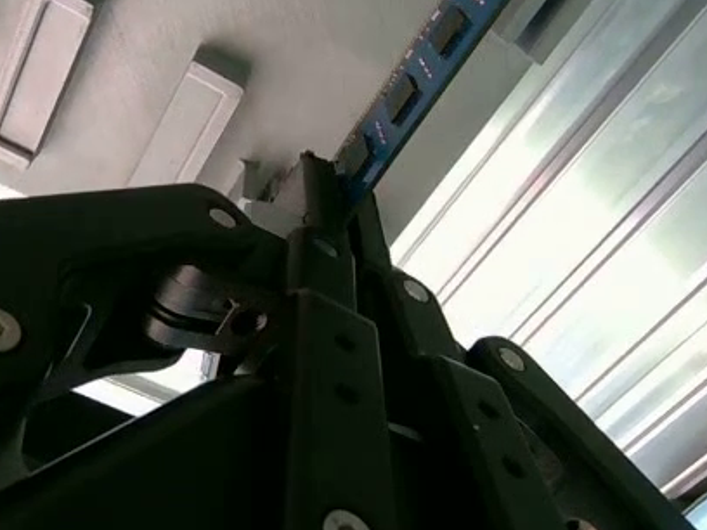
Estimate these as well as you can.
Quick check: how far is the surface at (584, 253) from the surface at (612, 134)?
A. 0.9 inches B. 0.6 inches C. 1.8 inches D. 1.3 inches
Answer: C
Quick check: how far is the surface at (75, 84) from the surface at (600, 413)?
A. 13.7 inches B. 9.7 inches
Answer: B
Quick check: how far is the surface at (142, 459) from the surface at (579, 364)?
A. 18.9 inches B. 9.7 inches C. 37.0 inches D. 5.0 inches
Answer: B
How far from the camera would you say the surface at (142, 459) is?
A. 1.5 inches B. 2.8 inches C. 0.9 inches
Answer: B
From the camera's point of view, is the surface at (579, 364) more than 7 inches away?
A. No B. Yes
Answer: B
